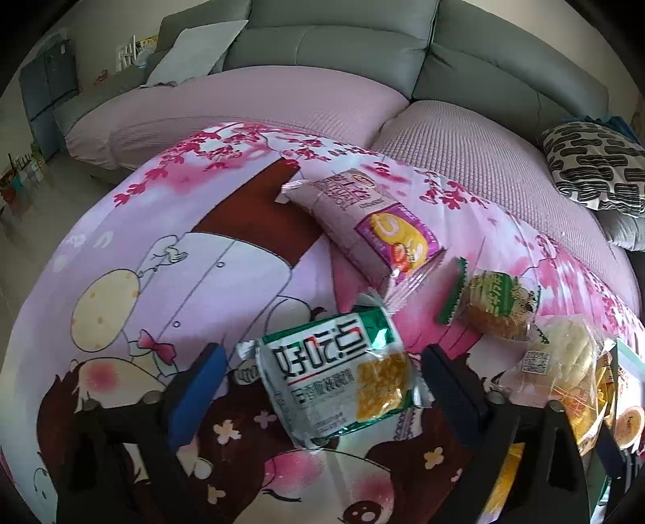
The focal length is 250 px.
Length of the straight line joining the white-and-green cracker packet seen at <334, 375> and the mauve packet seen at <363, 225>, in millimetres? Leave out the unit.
77
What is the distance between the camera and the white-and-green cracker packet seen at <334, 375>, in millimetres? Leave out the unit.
97
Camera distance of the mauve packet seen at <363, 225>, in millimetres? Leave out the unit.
129
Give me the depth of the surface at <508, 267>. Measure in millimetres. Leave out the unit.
169
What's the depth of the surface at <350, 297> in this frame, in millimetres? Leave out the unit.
138
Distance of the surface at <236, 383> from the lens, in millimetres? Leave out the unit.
109
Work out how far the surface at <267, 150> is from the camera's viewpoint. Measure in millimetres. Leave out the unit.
220
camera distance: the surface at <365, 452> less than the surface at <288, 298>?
Yes.
